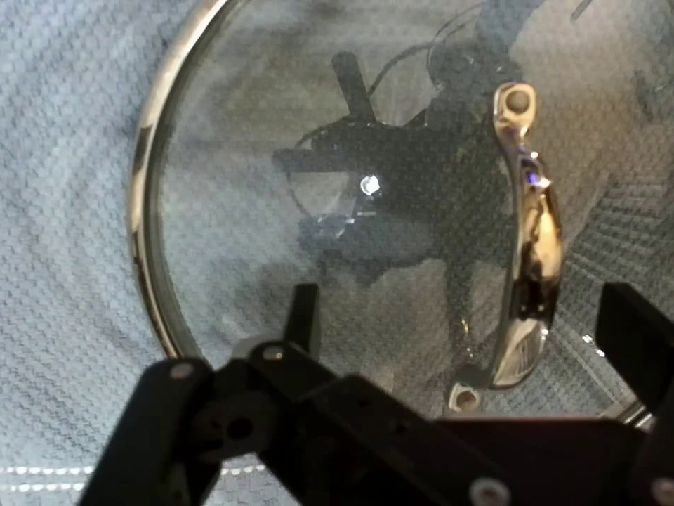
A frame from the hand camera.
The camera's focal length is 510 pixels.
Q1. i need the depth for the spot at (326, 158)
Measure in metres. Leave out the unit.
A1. 0.196

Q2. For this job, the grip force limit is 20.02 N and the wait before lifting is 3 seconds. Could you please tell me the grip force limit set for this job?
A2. The grip force limit is 20.02 N.

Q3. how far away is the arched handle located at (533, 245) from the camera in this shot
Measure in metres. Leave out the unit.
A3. 0.140

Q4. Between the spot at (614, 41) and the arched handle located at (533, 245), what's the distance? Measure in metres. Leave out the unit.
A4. 0.104

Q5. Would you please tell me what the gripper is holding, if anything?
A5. The gripper does not appear to be holding anything.

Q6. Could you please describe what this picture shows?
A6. A clear glass lid with a metal rim and a shiny arched metal handle lies on a light blue textured cloth, with black gripper parts in the foreground.

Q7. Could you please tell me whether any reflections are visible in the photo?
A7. Yes, reflections are visible.

